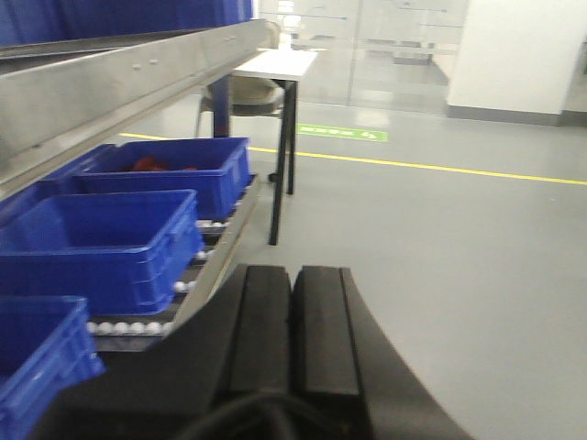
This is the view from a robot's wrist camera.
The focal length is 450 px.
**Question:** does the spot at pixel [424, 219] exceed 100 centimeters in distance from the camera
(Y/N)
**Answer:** Y.

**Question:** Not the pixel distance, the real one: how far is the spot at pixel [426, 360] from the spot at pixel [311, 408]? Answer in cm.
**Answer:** 143.0

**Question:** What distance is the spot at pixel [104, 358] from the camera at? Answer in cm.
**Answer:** 85.5

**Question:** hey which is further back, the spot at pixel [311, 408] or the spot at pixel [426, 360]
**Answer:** spot at pixel [426, 360]

